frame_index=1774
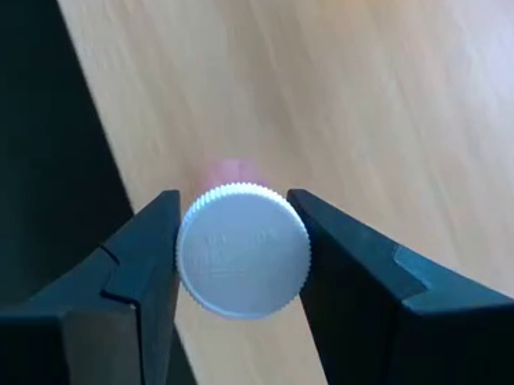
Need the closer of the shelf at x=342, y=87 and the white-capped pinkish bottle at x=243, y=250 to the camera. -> white-capped pinkish bottle
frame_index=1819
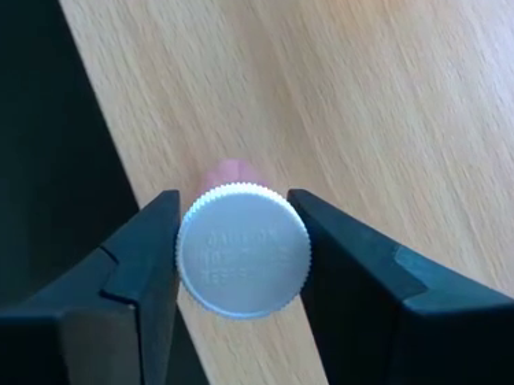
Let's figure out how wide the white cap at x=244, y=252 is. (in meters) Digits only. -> 0.027
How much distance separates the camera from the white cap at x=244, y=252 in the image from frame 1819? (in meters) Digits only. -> 0.087
